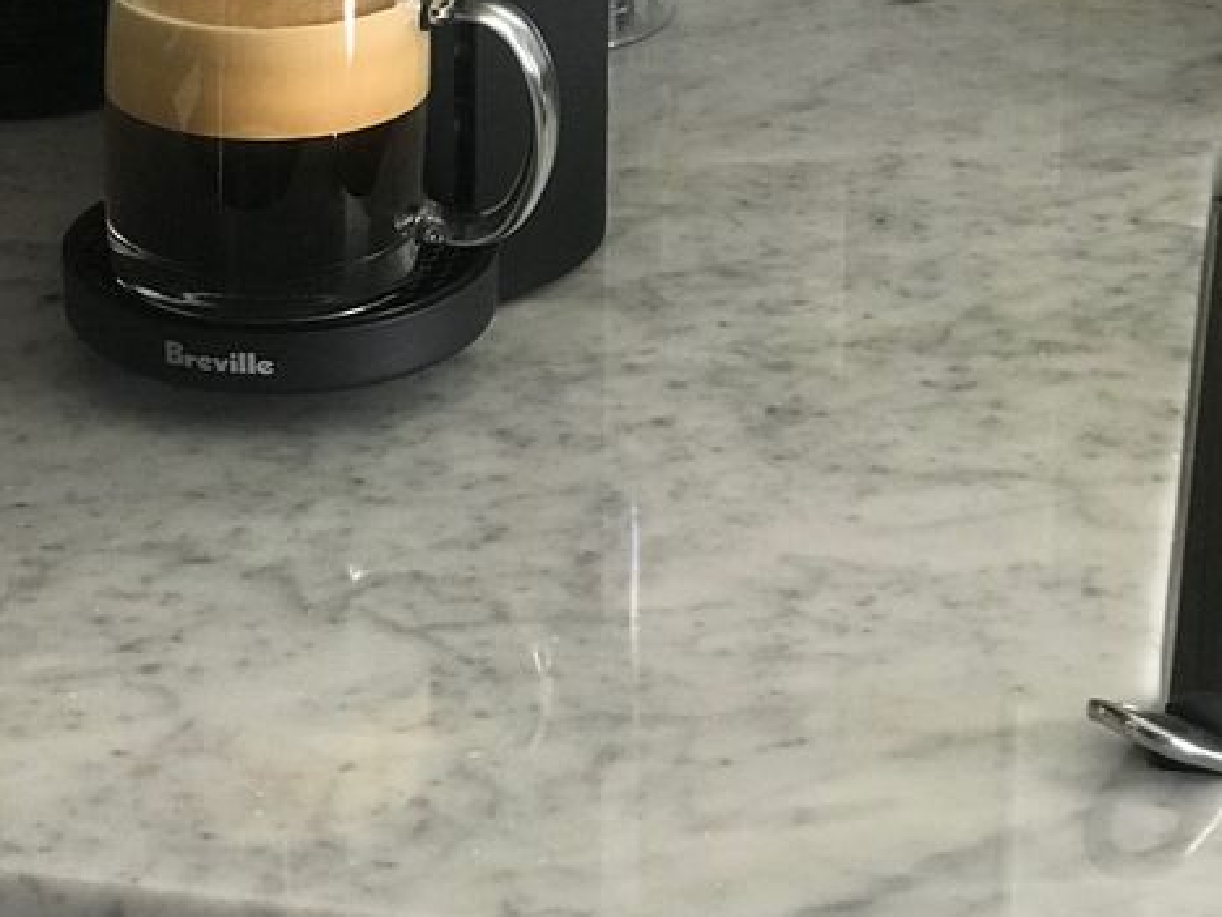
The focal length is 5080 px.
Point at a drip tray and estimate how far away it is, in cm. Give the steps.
Pixel: (275, 343)
Edges: (71, 322), (484, 327)
Apparent size = √((484 − 71)² + (327 − 322)²) = 413 px
Real size ≈ 11.0 cm
Depth = focal length × real size ÷ apparent size = 5080 × 11.0 ÷ 413 = 135.3 cm
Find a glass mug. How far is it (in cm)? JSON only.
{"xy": [285, 111], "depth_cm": 134.6}
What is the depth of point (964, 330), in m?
1.423
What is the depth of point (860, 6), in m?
1.682
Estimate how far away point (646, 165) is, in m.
1.544
